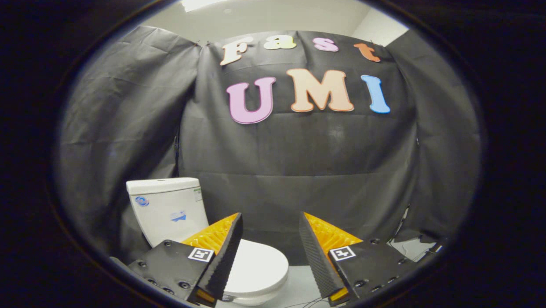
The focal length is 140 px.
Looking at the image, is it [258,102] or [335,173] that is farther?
[258,102]

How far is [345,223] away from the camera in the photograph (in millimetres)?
651

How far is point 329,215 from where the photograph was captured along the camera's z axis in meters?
0.671

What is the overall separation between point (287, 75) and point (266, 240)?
1.102 meters

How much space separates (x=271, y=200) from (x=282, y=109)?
544 mm

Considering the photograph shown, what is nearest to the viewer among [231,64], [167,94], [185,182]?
[185,182]

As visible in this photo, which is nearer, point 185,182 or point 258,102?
point 185,182

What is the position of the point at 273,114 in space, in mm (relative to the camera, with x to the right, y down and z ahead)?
(1, -234, 726)

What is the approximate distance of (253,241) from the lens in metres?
0.718

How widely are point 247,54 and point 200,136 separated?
0.706m

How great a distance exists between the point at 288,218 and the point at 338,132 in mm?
582

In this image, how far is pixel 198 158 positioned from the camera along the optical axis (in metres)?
0.790

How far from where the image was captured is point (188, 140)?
0.776 m

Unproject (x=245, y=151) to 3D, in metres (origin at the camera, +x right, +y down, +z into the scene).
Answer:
(-0.146, -0.014, 0.756)

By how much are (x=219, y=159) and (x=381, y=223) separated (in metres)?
1.093

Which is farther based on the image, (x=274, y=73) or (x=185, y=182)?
(x=274, y=73)

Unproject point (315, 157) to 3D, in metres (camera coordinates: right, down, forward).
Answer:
(0.214, 0.019, 0.696)

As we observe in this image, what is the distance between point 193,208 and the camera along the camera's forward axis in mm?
552

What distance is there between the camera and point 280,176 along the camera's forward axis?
722 millimetres

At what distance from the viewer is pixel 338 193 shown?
673mm

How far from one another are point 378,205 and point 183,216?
1021 millimetres

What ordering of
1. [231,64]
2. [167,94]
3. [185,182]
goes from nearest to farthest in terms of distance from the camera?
1. [185,182]
2. [167,94]
3. [231,64]

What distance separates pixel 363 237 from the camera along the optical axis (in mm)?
606
